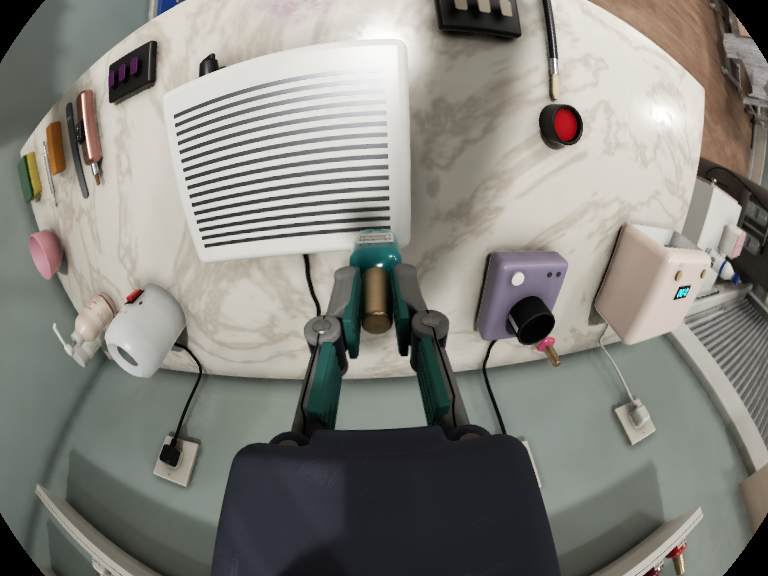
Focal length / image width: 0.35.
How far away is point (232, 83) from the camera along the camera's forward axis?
15.6 centimetres

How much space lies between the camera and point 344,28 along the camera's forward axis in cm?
17.3

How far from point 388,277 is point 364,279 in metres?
0.013

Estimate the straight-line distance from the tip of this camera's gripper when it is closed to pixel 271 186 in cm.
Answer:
15.9

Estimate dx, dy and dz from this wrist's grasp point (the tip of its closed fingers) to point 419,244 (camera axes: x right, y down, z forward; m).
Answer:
(0.046, -0.058, 0.180)

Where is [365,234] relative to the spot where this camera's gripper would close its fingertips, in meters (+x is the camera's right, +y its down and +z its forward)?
(-0.008, -0.040, 0.031)

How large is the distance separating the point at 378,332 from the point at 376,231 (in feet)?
0.248

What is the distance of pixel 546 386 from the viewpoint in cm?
41.5

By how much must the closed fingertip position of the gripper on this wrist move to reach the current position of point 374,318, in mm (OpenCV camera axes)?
(0, 8, -17)

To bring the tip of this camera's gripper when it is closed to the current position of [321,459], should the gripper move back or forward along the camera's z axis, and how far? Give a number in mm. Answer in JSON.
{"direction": "back", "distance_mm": 89}

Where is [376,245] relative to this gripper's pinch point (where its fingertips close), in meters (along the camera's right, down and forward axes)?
(-0.001, -0.031, 0.018)

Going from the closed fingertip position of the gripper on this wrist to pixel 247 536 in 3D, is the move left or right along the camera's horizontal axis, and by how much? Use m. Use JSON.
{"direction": "left", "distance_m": 0.022}

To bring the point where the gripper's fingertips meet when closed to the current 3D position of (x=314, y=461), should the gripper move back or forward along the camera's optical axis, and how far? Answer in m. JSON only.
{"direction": "back", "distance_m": 0.089}

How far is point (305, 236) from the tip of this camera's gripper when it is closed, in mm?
142

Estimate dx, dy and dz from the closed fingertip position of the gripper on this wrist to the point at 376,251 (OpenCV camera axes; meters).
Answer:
(0.000, -0.026, 0.013)

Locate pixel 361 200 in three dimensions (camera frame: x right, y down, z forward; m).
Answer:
(-0.020, -0.077, 0.228)

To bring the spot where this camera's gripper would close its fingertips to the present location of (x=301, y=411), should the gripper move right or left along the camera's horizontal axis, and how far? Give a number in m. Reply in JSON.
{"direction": "left", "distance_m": 0.022}

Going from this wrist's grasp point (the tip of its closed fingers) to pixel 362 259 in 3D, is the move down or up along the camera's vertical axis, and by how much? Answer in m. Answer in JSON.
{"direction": "up", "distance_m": 0.022}

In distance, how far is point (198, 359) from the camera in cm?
43.0
